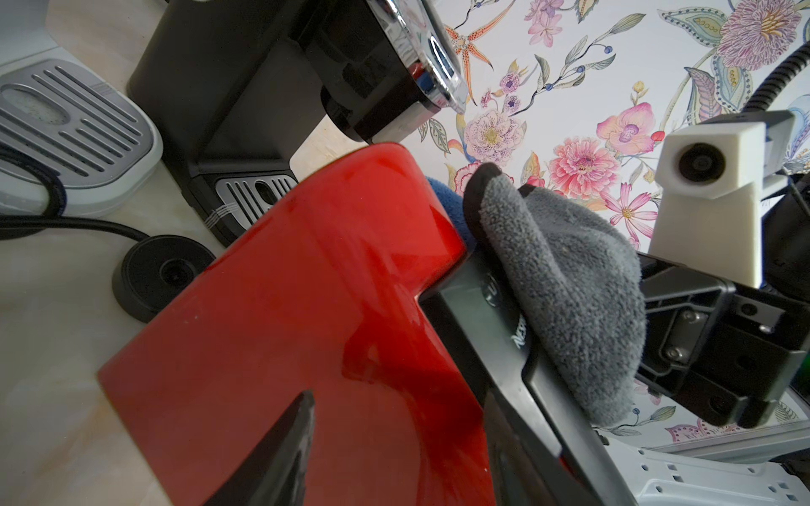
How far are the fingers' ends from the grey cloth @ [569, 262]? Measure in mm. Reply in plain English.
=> Straight-line range from the fingertips to the grey cloth @ [569, 262]: 88 millimetres.
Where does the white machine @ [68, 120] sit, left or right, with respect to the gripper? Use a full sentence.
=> Compared with the jaws, the white machine @ [68, 120] is off to the left.
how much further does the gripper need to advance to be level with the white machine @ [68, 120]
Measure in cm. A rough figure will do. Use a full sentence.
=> Moving straight along its axis, the tool tip reaches the level of the white machine @ [68, 120] after 14 centimetres.
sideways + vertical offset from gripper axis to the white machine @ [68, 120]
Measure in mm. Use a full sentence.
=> To center the white machine @ [68, 120] on the tool axis, the gripper moves 217 millimetres to the left and 74 millimetres up.
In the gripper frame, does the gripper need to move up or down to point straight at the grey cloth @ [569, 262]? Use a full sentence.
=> To aim directly at the grey cloth @ [569, 262], the end effector must shift, in its own frame, up.
